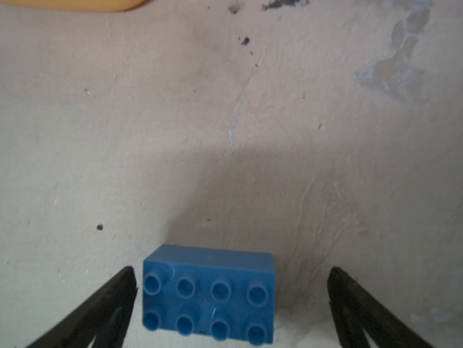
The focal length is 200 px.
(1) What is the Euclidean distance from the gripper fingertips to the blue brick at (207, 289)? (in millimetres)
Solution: 11 mm
